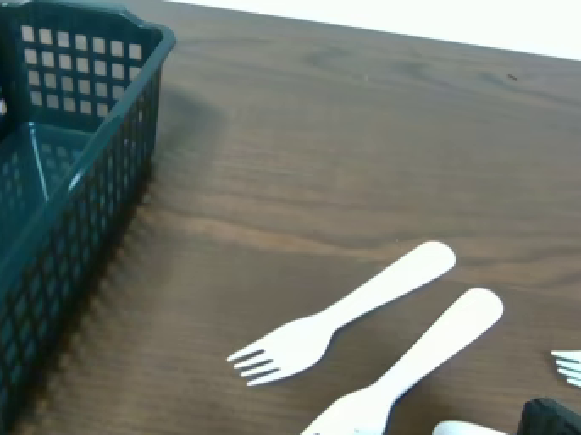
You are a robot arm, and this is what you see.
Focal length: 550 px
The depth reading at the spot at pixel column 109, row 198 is 0.28 m.
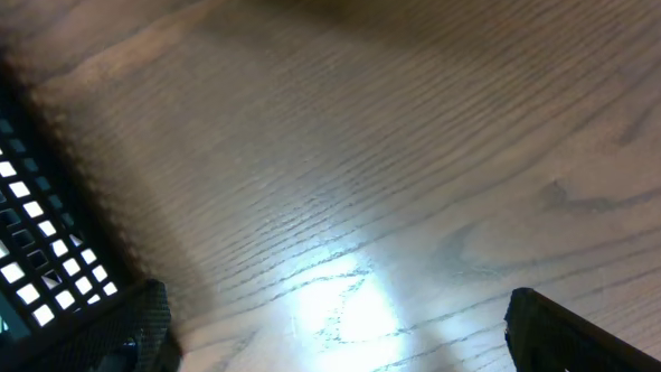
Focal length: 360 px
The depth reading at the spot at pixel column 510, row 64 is 0.20 m.
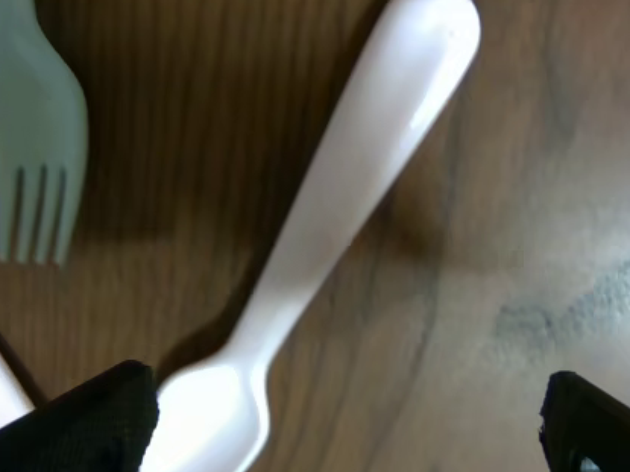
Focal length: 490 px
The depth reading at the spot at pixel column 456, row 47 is 0.11 m.
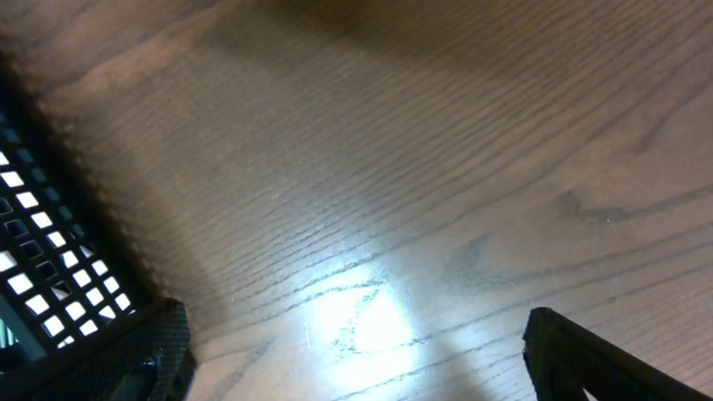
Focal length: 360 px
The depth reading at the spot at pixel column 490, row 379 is 0.25 m.
